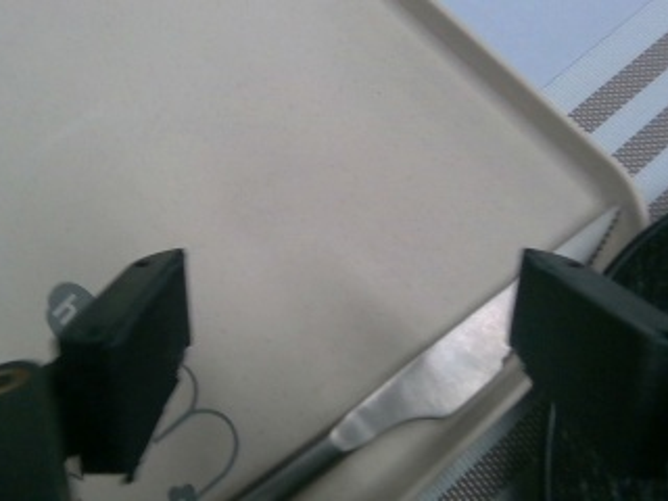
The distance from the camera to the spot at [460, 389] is 15.3 cm.
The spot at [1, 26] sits 18.3 cm from the camera.
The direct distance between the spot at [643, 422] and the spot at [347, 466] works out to 10.0 cm.
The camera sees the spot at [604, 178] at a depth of 16.9 cm.
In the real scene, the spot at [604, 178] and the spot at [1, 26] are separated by 24.9 cm, point to point.
